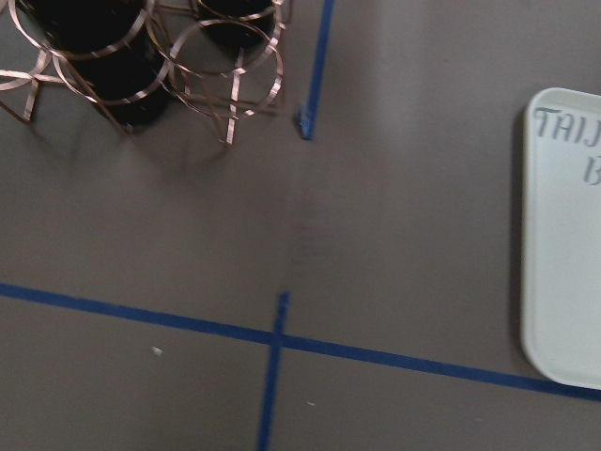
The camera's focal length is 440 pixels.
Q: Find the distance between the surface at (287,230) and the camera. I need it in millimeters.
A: 368 mm
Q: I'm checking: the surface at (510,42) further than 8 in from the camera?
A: yes
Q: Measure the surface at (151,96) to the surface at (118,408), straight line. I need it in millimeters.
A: 244 mm
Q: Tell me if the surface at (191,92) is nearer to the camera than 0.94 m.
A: yes
